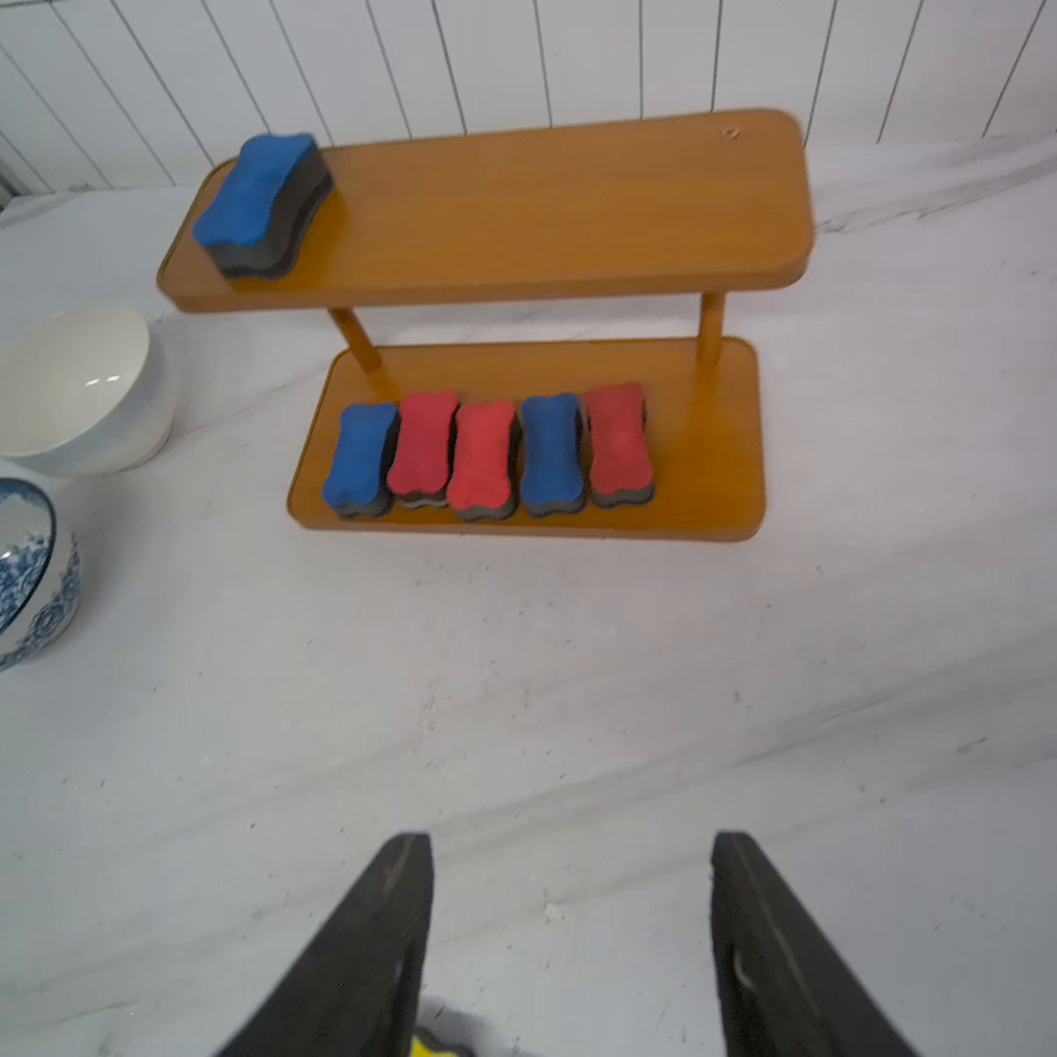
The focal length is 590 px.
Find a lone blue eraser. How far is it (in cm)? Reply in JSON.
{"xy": [262, 201], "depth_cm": 26.5}
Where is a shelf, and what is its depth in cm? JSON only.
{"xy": [567, 201], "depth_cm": 26.5}
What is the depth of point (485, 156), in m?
0.290
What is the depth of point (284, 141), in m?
0.287
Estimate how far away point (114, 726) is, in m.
0.340
